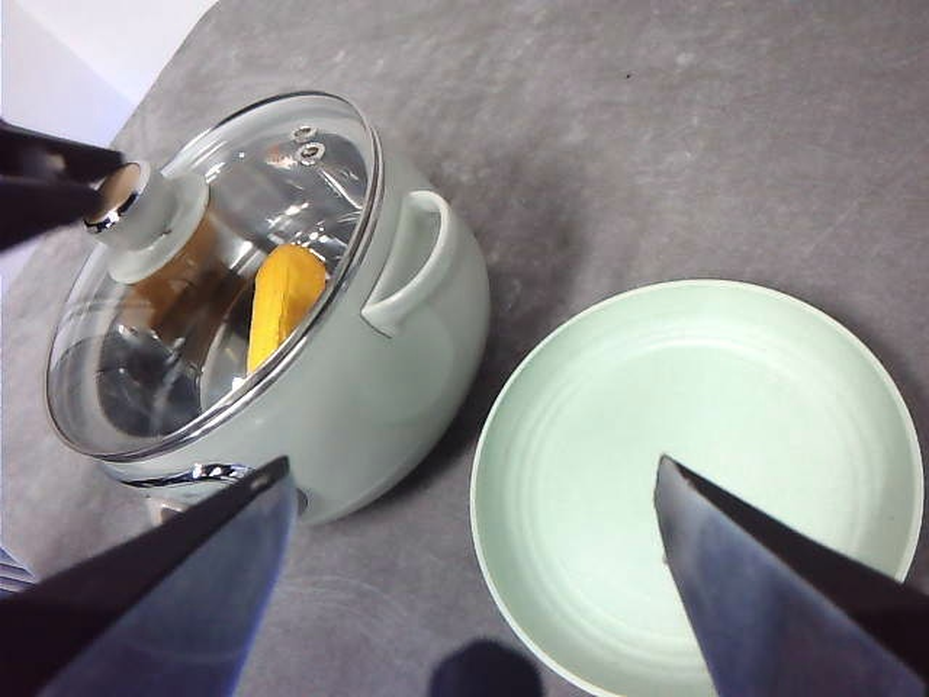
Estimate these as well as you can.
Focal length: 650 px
the corn @ column 283, row 302 distance from the lid @ column 219, row 260 ... 7.6 centimetres
estimated depth of the lid ... 44.6 centimetres
max dimension of the lid ... 23.3 centimetres
